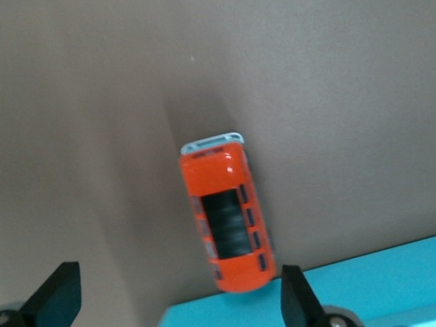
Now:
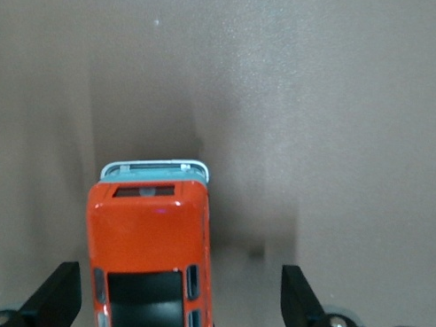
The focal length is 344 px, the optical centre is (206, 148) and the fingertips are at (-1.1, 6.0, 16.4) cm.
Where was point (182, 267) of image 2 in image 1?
[235, 186]
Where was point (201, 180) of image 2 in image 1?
[238, 141]
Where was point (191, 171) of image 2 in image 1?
[232, 138]
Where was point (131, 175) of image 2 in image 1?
[198, 148]
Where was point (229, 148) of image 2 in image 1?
[252, 120]
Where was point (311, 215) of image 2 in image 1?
[319, 148]
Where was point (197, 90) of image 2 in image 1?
[225, 92]
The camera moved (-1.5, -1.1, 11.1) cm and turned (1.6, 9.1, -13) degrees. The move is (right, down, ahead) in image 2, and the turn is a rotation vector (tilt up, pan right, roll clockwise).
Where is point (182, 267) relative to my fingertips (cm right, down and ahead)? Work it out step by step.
Match in image 1: (235, 186)
Lens distortion: small
Without the rotation = (235, 186) rotated by (-1.6, -9.1, 13) degrees = (170, 195)
Parallax in y = 195 − 267 = -72 px
Pixels from centre = 195 − 148 = 47 px
Depth = (focal length × move down − pixels from centre × move ahead) ÷ parallax = (344 × (-1.1) − 47 × 11.1) ÷ (-72) = (-378.4 − 521.7) ÷ (-72) = -900.1 ÷ (-72) = 12.5 cm
Right of the camera = (x − centre x) × depth ÷ focal length = (182 − 206) × 12.5 ÷ 344 = -0.9 cm
Down from the camera = (y − centre y) × depth ÷ focal length = (267 − 148) × 12.5 ÷ 344 = 4.3 cm
From the fingertips = (right, down, depth) − fingertips = (-0.9, 4.3, 12.5) − (-1.1, 6.0, 16.4) = (0.2, -1.7, -3.9) cm
Between the fingers? no
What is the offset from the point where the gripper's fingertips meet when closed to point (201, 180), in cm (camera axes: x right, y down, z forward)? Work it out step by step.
Match in image 1: (238, 141)
Lens distortion: small
Without the rotation = (238, 141) rotated by (-1.6, -9.1, 13) degrees = (183, 152)
Parallax in y = 152 − 180 = -28 px
Pixels from centre = 152 − 148 = 4 px
Depth = (focal length × move down − pixels from centre × move ahead) ÷ parallax = (344 × (-1.1) − 4 × 11.1) ÷ (-28) = (-378.4 − 44.4) ÷ (-28) = -422.8 ÷ (-28) = 15.1 cm
Right of the camera = (x − centre x) × depth ÷ focal length = (201 − 206) × 15.1 ÷ 344 = -0.2 cm
Down from the camera = (y − centre y) × depth ÷ focal length = (180 − 148) × 15.1 ÷ 344 = 1.4 cm
From the fingertips = (right, down, depth) − fingertips = (-0.2, 1.4, 15.1) − (-1.1, 6.0, 16.4) = (0.9, -4.6, -1.3) cm
Between the fingers? no
